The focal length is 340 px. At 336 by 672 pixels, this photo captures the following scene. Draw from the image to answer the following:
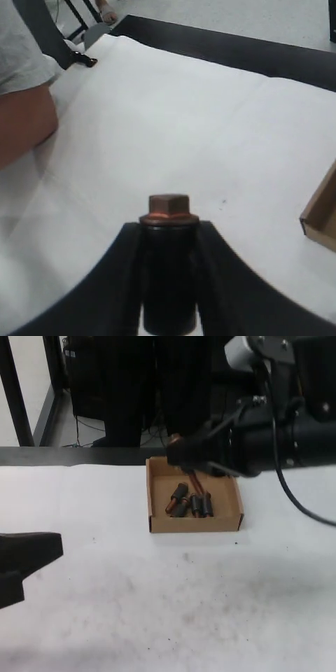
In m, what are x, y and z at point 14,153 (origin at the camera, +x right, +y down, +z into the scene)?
(-0.227, -0.022, 0.513)

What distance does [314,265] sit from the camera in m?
0.32

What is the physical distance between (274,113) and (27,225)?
14.71 inches

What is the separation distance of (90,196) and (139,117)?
0.473ft

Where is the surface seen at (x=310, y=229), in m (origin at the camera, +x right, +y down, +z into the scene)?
(0.129, 0.056, 0.317)

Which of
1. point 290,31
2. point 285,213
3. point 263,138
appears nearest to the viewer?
point 285,213

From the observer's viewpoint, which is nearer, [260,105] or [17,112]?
[260,105]

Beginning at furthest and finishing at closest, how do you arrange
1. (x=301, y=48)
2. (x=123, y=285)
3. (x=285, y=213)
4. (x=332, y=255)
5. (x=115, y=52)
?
(x=115, y=52) > (x=301, y=48) > (x=285, y=213) > (x=332, y=255) > (x=123, y=285)

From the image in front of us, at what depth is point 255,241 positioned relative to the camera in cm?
35.4

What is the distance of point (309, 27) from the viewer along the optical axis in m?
1.51

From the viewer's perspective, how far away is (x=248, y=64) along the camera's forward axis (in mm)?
506

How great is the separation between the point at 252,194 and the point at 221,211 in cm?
4.0

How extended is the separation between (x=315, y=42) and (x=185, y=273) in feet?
5.22

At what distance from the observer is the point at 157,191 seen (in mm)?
441

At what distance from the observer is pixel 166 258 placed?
0.10m

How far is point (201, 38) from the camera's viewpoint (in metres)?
0.59

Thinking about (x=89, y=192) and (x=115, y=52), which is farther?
(x=115, y=52)

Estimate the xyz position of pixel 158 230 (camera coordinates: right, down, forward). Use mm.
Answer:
(-3, 19, 103)

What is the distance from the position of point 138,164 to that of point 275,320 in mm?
421

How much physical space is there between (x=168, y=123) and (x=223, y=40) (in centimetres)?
18.1

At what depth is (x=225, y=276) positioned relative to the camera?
84 mm

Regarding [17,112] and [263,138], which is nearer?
[263,138]

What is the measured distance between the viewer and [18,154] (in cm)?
52.3
